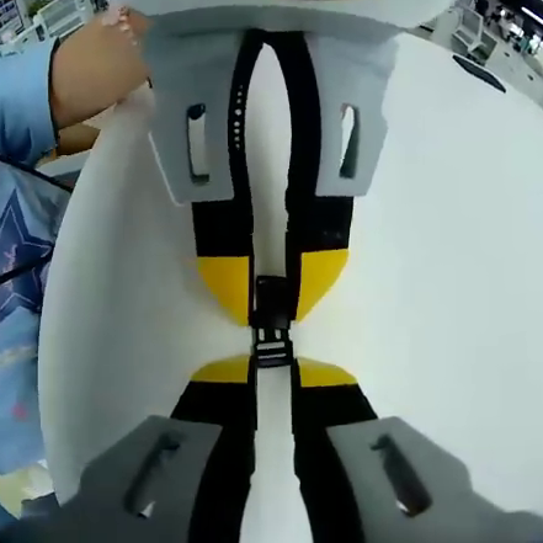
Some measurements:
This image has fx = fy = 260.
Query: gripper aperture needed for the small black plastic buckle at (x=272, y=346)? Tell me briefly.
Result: The true width of the small black plastic buckle at (x=272, y=346) is 0.021 metres.
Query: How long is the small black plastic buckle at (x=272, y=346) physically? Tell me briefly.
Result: The longest side of the small black plastic buckle at (x=272, y=346) is approximately 0.049 metres.
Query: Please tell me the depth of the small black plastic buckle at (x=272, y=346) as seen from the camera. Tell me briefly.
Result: The camera is separated from the small black plastic buckle at (x=272, y=346) by 0.128 metres.
